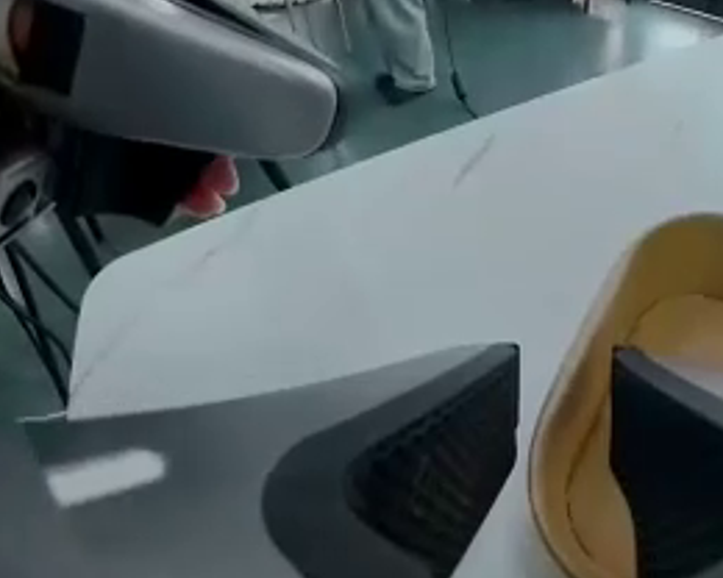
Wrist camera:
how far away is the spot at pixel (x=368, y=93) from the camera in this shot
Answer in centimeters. About 195.3 centimeters from the camera.
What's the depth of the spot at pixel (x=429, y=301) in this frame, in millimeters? Close to 201 millimeters.
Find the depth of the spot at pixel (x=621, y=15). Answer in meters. 1.938 meters or so.
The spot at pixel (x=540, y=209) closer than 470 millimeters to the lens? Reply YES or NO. YES
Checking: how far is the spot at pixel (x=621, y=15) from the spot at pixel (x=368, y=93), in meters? The distance is about 1.766 meters.
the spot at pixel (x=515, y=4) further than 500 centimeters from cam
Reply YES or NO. NO
